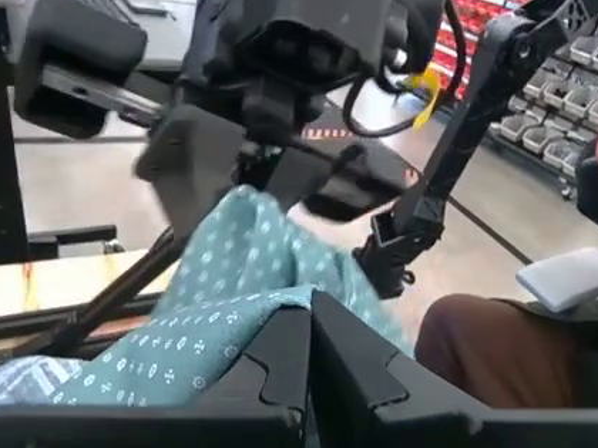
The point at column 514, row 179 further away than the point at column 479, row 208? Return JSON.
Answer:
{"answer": true}
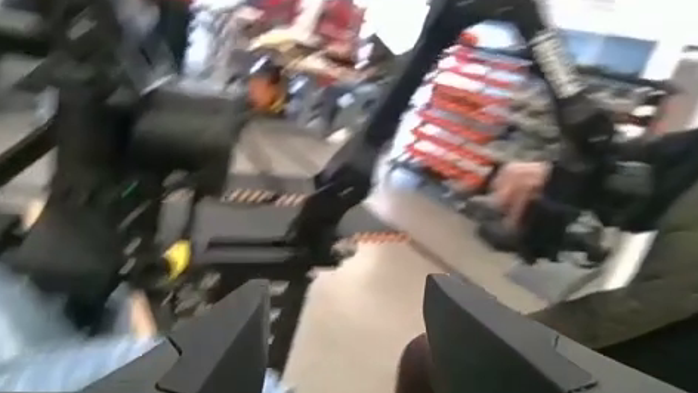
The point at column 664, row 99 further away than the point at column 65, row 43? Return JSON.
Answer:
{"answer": true}
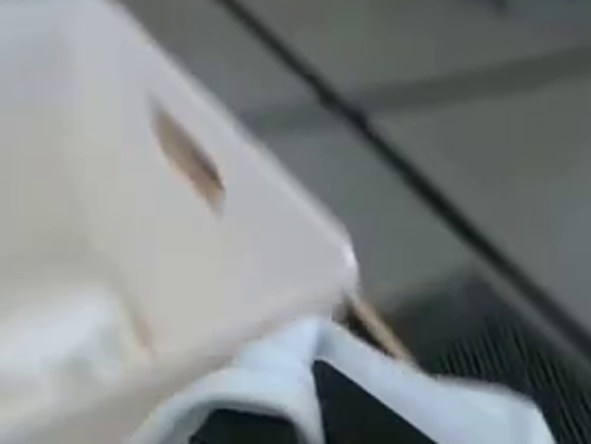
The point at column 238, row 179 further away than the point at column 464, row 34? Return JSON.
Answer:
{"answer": false}
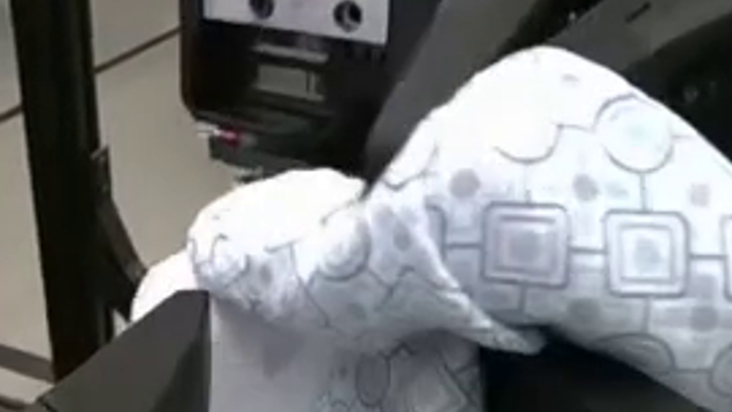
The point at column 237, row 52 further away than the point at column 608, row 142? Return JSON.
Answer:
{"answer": true}
